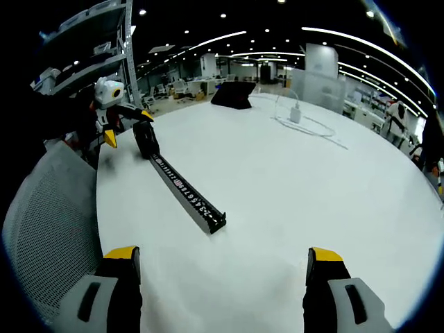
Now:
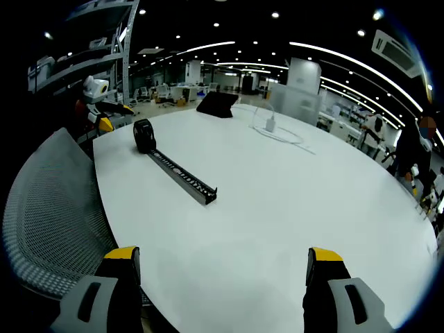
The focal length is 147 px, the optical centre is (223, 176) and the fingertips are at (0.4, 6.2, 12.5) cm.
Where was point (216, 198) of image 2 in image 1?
[225, 224]
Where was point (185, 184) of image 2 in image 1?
[186, 202]
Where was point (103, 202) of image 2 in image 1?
[97, 216]
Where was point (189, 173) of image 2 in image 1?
[192, 186]
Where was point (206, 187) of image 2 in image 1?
[212, 209]
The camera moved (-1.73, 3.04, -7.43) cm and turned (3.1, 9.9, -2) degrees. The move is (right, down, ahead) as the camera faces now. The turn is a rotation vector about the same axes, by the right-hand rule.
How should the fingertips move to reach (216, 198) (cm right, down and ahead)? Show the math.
Match in image 1: (225, 224)
Lens distortion: small
Corrected for the turn = (225, 224) rotated by (-3.1, -9.9, 2) degrees = (197, 233)
Disparity in y = 233 − 198 = 35 px
Pixels from centre = 233 − 176 = 57 px
Depth = (focal length × move down − pixels from centre × move ahead) / disparity = (147 × 3.04 − 57 × (-7.43)) / 35 = (446.88 − (-423.51)) / 35 = 870.39 / 35 = 24.9 cm
Right of the camera ≈ -1.1 cm
Down from the camera ≈ 3.6 cm
From the fingertips = (right, down, depth) − fingertips = (-1.1, 3.6, 24.9) − (0.4, 6.2, 12.5) = (-1.5, -2.6, 12.4) cm
Between the fingers? no
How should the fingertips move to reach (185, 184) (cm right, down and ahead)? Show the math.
Match in image 1: (186, 202)
Lens distortion: small
Corrected for the turn = (186, 202) rotated by (-3.1, -9.9, 2) degrees = (156, 210)
Disparity in x = 156 − 185 = -29 px
Pixels from centre = 156 − 223 = -67 px
Depth = (focal length × move right − pixels from centre × move ahead) / disparity = (147 × (-1.73) − (-67) × (-7.43)) / (-29) = (-254.31 − 497.81) / (-29) = -752.12 / (-29) = 25.9 cm
Right of the camera ≈ -6.8 cm
Down from the camera ≈ 1.3 cm
From the fingertips = (right, down, depth) − fingertips = (-6.8, 1.3, 25.9) − (0.4, 6.2, 12.5) = (-7.2, -4.9, 13.4) cm
Between the fingers? no
